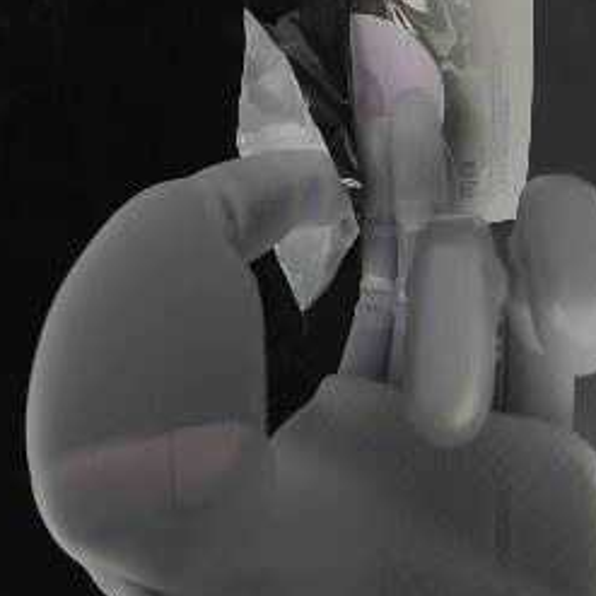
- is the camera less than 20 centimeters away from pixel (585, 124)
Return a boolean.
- true
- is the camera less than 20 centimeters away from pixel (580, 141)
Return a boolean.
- true
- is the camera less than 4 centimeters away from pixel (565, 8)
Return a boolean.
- false
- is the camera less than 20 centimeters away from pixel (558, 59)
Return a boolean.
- true
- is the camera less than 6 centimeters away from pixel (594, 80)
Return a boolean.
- false
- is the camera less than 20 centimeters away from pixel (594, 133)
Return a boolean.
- true
